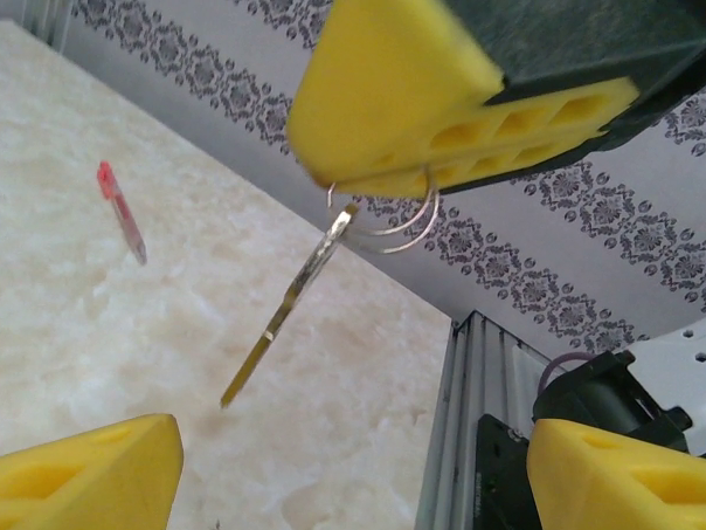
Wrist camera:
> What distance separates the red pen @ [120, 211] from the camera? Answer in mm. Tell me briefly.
It's about 409 millimetres away.
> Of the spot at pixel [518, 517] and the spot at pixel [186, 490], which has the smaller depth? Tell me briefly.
The spot at pixel [186, 490] is nearer the lens.
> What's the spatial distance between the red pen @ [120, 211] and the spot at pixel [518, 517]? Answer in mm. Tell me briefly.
Close to 407 millimetres.
